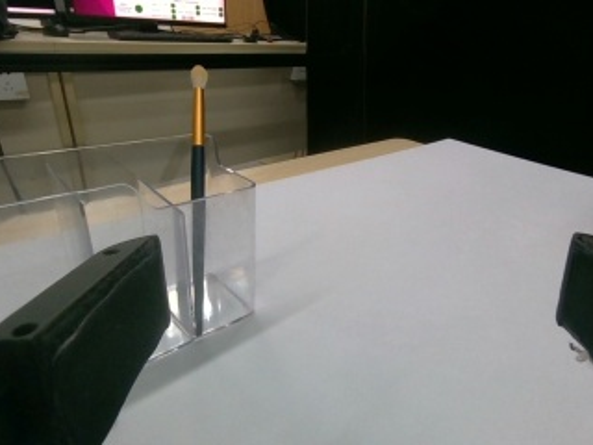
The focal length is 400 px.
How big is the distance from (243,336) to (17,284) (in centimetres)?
11.5

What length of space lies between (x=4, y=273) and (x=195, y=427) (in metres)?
0.10

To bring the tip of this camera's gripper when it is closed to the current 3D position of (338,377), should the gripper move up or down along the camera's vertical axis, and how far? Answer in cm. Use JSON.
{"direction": "down", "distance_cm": 7.4}

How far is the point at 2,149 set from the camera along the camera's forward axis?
1.21m

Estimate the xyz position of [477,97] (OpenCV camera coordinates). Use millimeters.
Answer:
(541, -374, 1163)

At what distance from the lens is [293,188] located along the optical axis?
0.44m

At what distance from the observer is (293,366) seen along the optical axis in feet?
0.71

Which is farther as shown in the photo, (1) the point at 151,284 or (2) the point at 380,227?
(2) the point at 380,227

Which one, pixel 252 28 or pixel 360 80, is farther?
pixel 252 28

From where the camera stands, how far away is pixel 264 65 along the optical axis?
4.138ft

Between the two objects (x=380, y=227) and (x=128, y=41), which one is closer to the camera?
(x=380, y=227)

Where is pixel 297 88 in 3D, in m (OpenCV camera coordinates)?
(0.008, -0.638, 1.910)

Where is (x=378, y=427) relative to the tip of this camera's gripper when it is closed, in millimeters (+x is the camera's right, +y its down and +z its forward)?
(21, 88, 71)

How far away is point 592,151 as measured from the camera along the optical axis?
3.013ft

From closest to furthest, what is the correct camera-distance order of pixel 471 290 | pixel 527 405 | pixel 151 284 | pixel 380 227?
pixel 151 284 → pixel 527 405 → pixel 471 290 → pixel 380 227

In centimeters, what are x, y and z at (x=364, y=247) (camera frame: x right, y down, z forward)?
(5.7, 2.1, 33.3)

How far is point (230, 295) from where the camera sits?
0.23 m

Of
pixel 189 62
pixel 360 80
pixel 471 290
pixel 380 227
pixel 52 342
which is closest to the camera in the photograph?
pixel 52 342

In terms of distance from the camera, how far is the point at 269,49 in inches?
63.24

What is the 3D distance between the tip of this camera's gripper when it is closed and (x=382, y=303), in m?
0.17

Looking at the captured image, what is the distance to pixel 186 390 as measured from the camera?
0.660 ft

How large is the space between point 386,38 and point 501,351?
4.682ft

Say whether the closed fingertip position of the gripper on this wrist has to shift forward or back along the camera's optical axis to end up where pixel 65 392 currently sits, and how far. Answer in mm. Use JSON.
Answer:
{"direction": "back", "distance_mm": 56}

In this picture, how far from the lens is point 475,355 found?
226 mm

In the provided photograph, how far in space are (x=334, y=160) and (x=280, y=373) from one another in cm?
43.8

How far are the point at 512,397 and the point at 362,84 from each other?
1.48m

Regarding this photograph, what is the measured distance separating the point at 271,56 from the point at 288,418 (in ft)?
4.09
